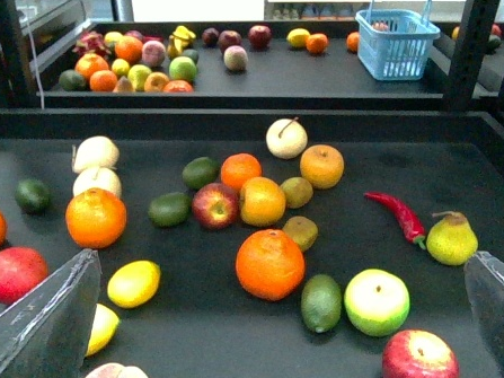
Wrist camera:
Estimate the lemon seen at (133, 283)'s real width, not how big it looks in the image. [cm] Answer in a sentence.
The lemon seen at (133, 283) is approximately 7.8 cm in width.

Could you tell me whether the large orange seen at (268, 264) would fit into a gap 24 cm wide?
yes

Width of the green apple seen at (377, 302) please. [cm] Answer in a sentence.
The width of the green apple seen at (377, 302) is 8.3 cm.

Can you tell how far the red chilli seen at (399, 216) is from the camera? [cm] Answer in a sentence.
The scene depth at the red chilli seen at (399, 216) is 78.5 cm.

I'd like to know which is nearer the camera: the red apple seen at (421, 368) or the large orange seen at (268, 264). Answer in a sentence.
The nearer to the camera, of the red apple seen at (421, 368) and the large orange seen at (268, 264), is the red apple.

